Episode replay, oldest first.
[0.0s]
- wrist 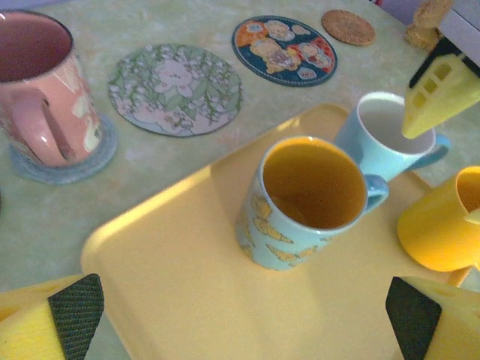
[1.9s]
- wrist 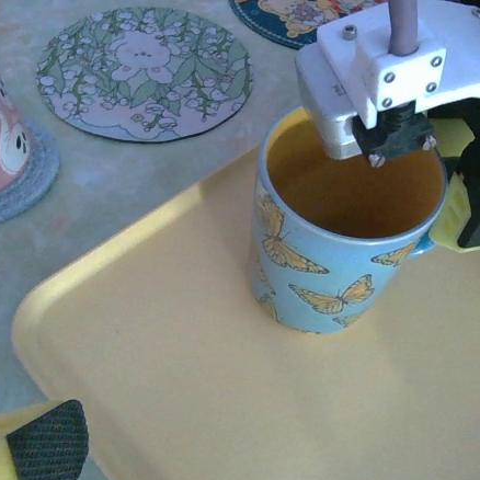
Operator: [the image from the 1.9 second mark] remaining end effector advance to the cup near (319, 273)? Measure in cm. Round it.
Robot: 11 cm.
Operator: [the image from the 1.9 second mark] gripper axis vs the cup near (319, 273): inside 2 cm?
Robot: Nope.
